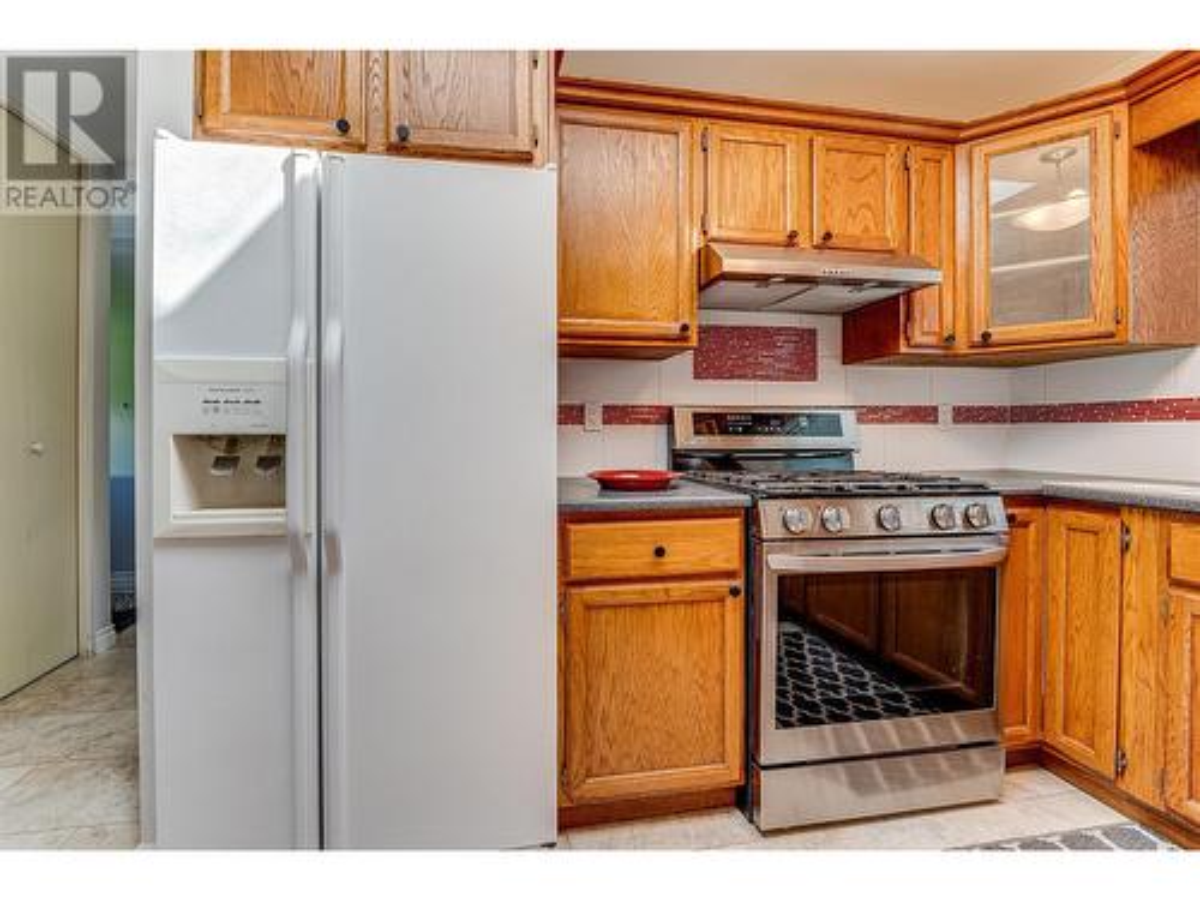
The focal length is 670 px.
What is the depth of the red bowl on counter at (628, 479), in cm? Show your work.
Edges: (588, 476), (678, 475)
Physical span ≈ 26.1 cm
Span in pixels = √((678 - 588)² + (476 - 475)²) = 90 px
Depth = focal length × physical span / span in pixels = 670 × 26.1 / 90 = 194.3 cm
